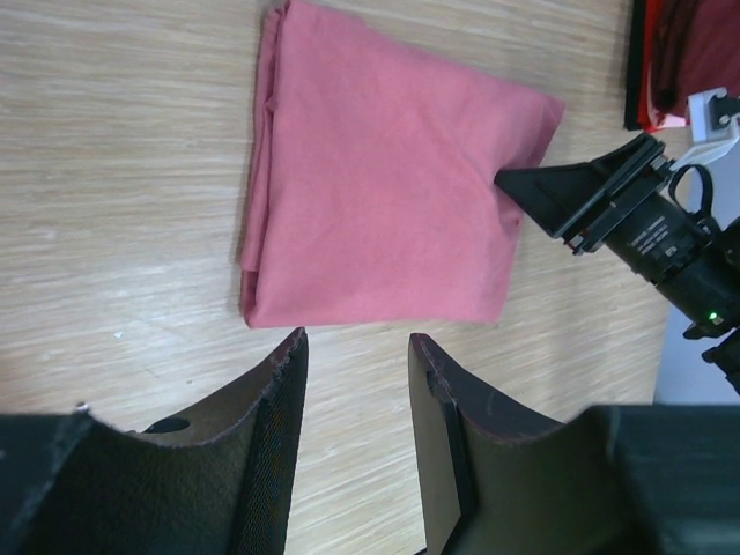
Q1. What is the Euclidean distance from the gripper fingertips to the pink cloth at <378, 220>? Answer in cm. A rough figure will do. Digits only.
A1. 21

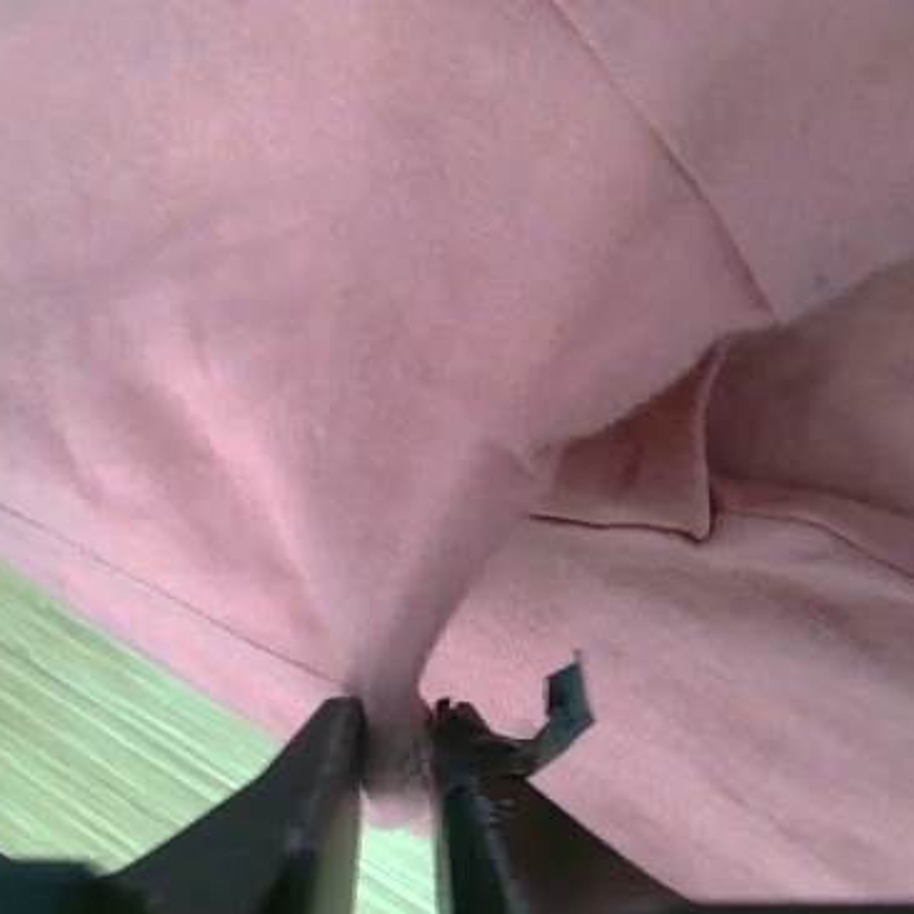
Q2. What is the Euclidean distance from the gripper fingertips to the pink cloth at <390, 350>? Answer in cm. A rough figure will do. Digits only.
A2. 5

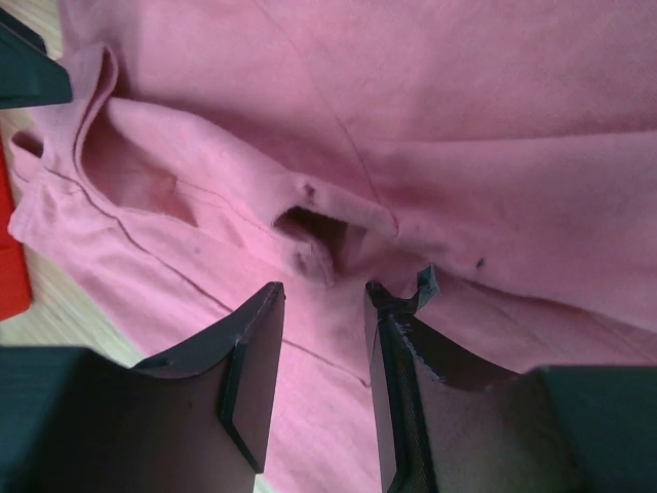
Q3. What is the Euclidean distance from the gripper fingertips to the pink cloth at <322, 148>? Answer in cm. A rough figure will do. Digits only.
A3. 5

